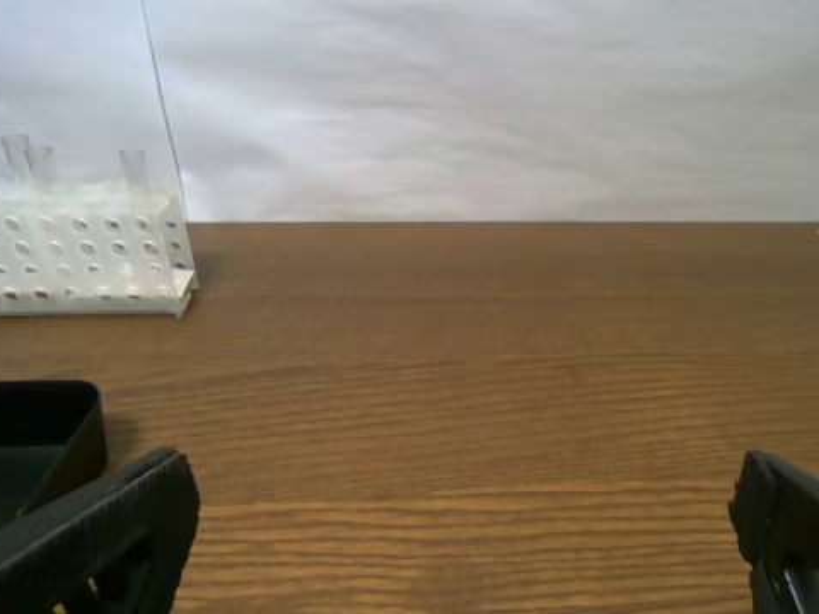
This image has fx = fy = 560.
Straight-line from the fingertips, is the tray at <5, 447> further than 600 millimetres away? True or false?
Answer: false
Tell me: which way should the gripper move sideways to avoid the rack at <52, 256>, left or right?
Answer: right
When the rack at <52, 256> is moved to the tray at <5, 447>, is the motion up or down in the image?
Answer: down
